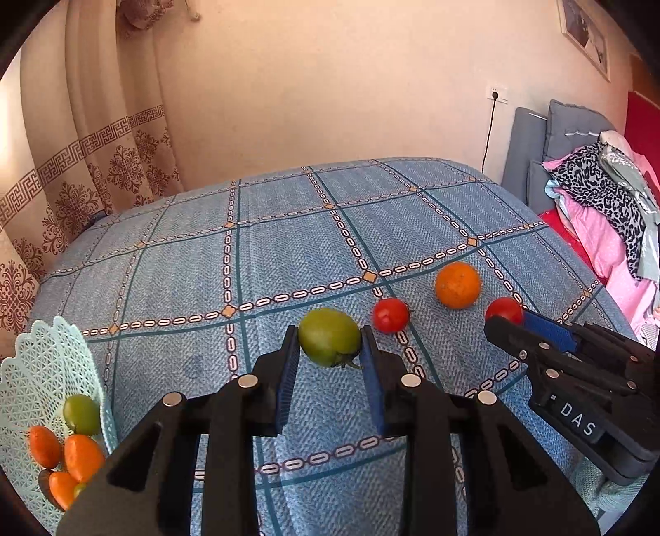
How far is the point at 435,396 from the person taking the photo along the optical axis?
0.229 feet

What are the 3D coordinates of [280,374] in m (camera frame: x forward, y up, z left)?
(0.085, -0.037, 0.017)

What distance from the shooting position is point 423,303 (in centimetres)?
20.0

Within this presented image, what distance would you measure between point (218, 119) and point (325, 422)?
39.98 inches

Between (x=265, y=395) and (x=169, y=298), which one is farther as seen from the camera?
(x=169, y=298)

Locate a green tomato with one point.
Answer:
[329,336]

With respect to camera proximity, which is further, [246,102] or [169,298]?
[246,102]

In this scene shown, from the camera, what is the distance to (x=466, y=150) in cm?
105.1

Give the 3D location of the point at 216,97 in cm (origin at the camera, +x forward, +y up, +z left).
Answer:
(71.9, 64.5, 41.4)

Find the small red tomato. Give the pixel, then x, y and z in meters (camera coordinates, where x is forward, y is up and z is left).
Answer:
[390,314], at (0.172, -0.031, -0.044)

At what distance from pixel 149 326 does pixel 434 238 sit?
0.294 metres

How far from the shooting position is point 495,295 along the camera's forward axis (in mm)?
197

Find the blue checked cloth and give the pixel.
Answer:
(289, 256)

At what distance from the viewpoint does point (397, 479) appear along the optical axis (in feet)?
0.351

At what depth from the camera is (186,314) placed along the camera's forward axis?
19.5 centimetres

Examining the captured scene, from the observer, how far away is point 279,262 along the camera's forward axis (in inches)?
9.32

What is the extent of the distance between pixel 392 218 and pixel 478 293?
0.458 ft

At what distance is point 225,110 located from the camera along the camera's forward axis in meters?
0.765

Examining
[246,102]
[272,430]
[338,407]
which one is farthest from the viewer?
[246,102]

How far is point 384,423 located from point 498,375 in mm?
140
